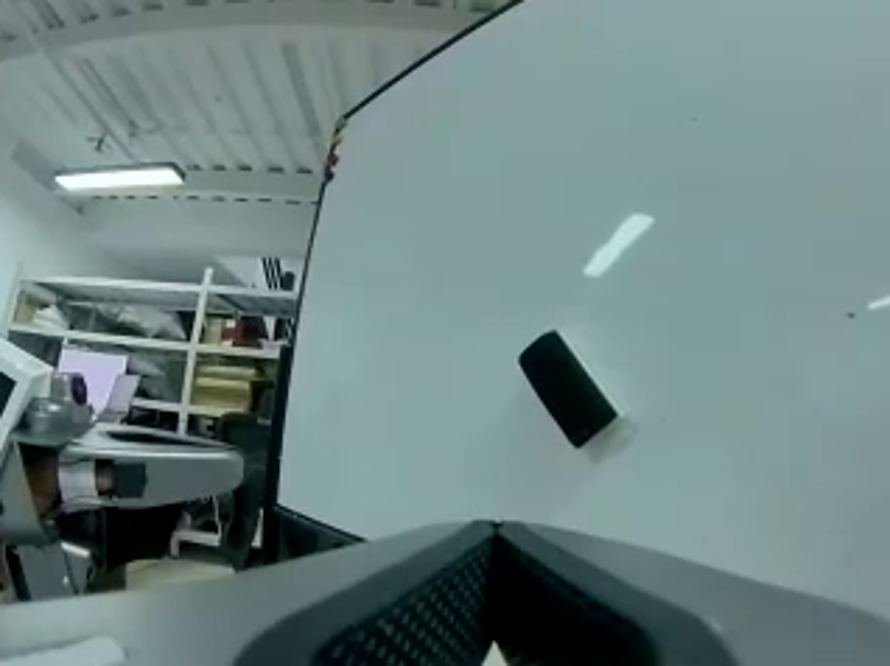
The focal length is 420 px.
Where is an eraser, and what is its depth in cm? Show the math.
Location: (569, 387)
Edge pixels: (532, 344), (601, 436)
Apparent span = √((601 − 532)² + (436 − 344)²) = 115 px
Physical span ≈ 11.2 cm
Depth = focal length × physical span ÷ apparent span = 420 × 11.2 ÷ 115 = 40.9 cm
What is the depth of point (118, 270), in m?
3.161
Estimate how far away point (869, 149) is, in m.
0.299
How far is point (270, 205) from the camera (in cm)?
353.5
